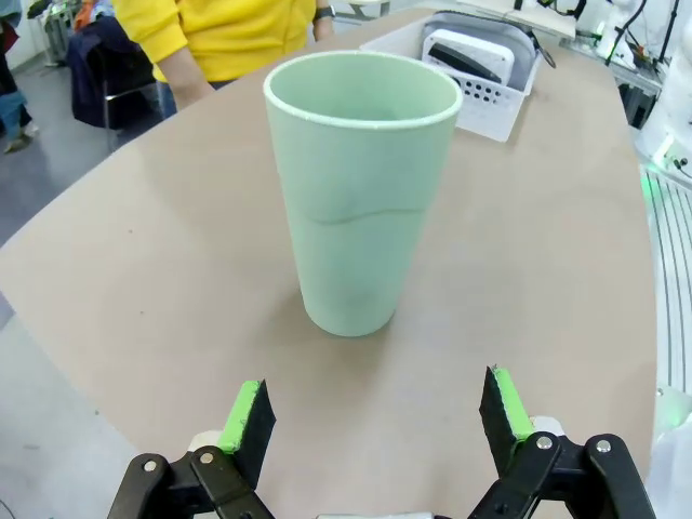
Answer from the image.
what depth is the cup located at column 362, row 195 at 155 mm
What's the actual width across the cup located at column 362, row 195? 72 mm
